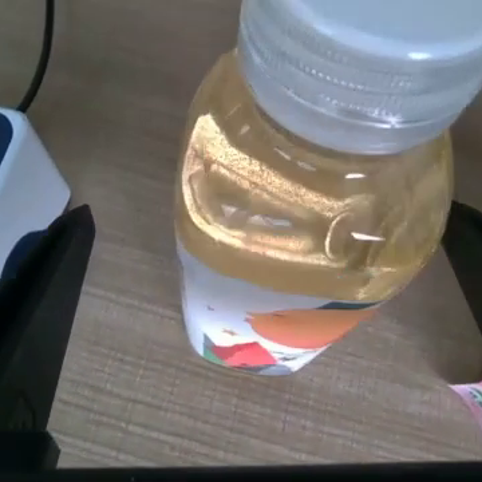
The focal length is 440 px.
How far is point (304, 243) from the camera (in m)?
0.084
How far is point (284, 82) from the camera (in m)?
0.064
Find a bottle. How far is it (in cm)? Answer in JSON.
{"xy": [315, 176], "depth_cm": 7.6}
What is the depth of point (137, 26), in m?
0.293
